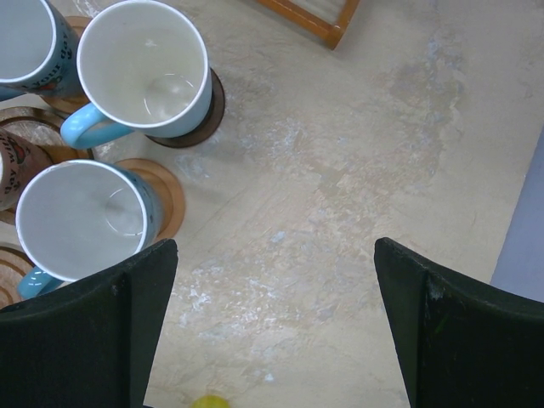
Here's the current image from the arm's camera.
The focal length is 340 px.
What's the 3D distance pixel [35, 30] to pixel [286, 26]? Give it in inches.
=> about 8.4 in
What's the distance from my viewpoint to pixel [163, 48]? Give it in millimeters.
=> about 259 mm
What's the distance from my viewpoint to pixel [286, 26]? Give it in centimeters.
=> about 33.2 cm
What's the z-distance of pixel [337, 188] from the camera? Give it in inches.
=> about 13.7 in
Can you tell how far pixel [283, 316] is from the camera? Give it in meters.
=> about 0.348 m
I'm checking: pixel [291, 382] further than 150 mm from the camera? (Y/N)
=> Y
